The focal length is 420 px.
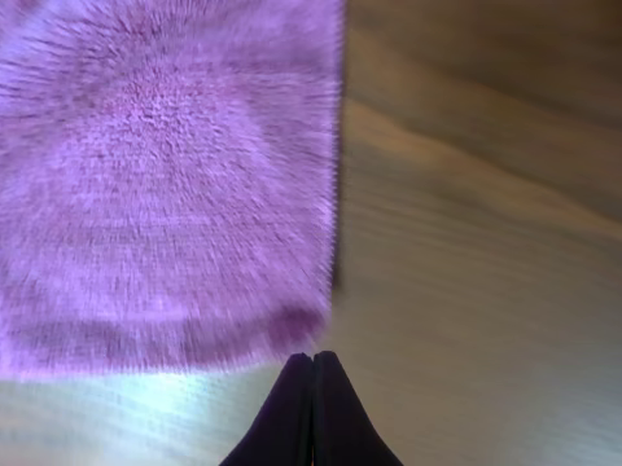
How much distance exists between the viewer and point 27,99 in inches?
6.75

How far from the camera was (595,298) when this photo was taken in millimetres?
194

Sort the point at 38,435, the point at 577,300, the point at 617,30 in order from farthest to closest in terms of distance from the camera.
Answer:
the point at 38,435 → the point at 577,300 → the point at 617,30

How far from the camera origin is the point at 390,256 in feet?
0.621

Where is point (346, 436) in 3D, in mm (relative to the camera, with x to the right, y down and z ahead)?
(5, 29, 59)

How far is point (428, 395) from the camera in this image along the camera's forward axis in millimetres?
209

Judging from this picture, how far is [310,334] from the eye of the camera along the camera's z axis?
0.655 ft

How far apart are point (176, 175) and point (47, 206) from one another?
6.1 centimetres

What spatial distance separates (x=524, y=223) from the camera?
185 mm

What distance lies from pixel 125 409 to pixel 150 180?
120mm

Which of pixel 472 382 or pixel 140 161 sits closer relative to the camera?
pixel 140 161

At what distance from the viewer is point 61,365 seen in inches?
8.07

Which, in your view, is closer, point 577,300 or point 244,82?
point 244,82

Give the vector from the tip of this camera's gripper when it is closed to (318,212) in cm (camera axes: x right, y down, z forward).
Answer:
(0.4, -4.3, 8.9)

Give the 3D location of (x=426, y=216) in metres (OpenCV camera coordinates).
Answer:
(0.051, -0.007, 0.184)

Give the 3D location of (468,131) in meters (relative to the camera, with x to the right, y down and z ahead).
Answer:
(0.065, -0.042, 0.174)

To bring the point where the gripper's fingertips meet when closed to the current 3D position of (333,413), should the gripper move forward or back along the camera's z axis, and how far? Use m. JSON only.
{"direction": "back", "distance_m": 0.029}

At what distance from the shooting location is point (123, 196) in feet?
0.597

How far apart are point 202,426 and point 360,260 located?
0.391 ft

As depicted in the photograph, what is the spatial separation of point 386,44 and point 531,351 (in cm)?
15.6

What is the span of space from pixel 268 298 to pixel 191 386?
0.204 feet

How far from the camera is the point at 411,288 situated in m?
0.193

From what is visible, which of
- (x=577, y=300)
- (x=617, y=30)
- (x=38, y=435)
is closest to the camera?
(x=617, y=30)

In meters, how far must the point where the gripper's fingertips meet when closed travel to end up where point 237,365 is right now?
0.119

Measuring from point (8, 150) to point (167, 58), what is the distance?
3.18 inches

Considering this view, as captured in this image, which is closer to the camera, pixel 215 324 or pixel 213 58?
pixel 213 58

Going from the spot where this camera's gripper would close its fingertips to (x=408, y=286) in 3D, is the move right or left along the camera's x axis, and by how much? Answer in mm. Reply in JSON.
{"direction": "right", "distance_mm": 46}
